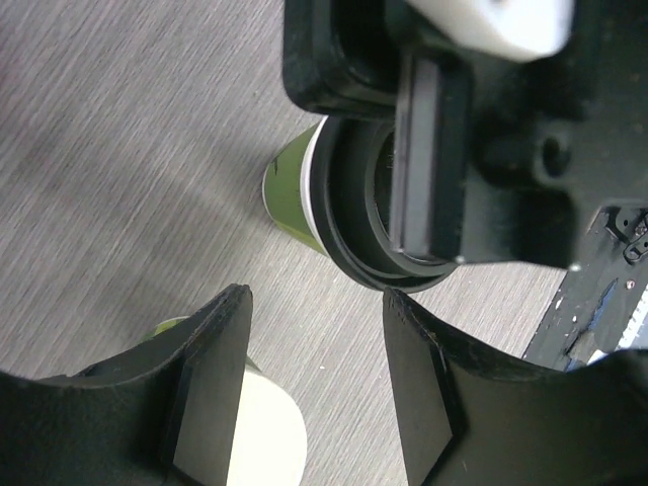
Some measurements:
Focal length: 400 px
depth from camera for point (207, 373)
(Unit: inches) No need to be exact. 4 inches
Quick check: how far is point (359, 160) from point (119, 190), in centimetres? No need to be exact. 16 centimetres
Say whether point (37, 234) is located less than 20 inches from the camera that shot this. Yes
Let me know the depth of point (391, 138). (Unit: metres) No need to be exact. 0.14 metres
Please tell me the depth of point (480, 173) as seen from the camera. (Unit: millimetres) 36 millimetres
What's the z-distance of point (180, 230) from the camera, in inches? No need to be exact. 9 inches
